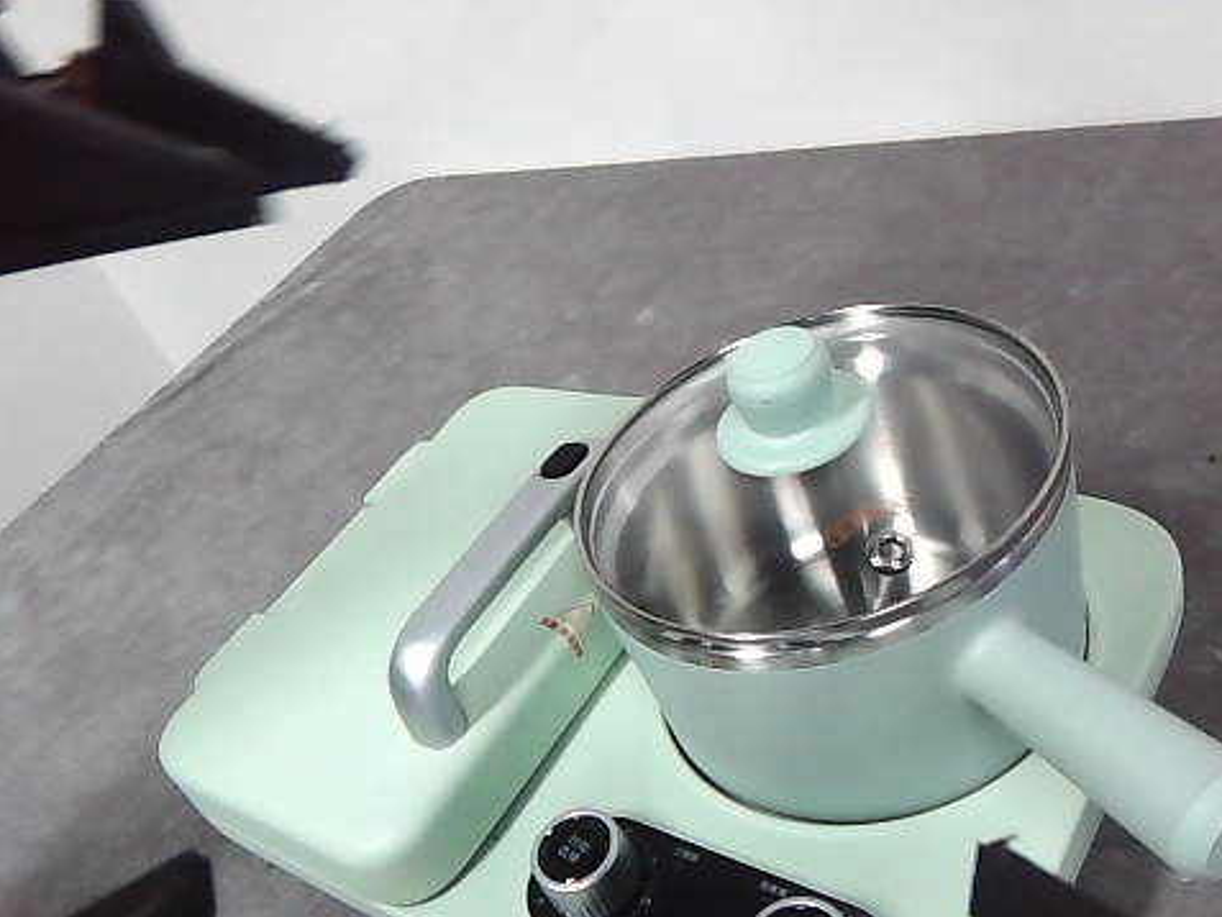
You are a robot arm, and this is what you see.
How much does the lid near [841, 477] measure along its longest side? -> approx. 155 mm
